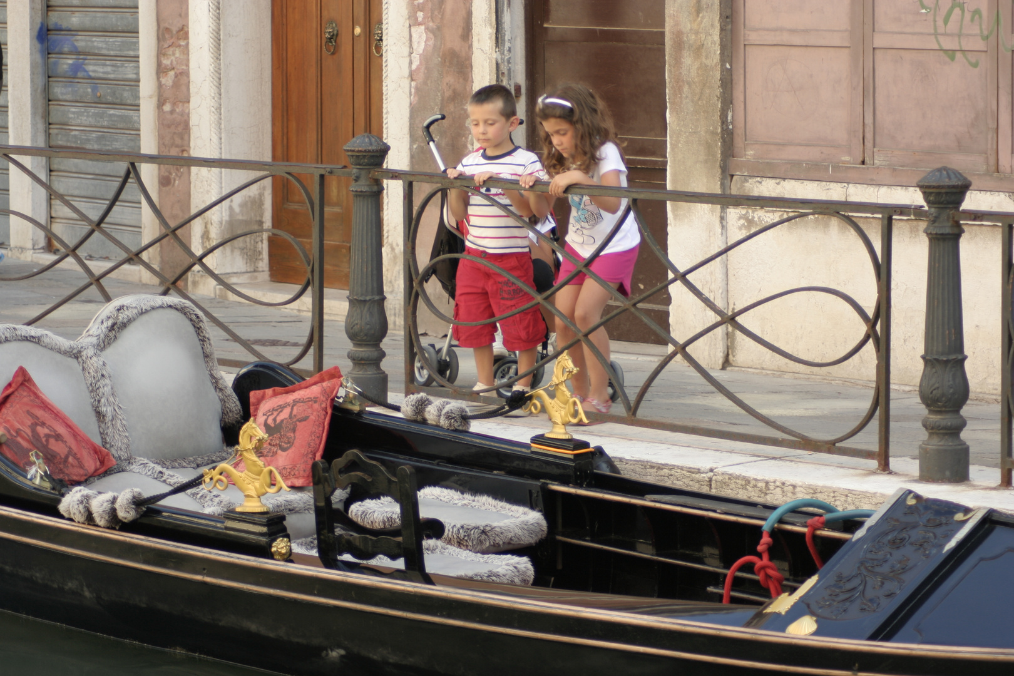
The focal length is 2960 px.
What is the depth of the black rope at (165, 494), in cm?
810.9
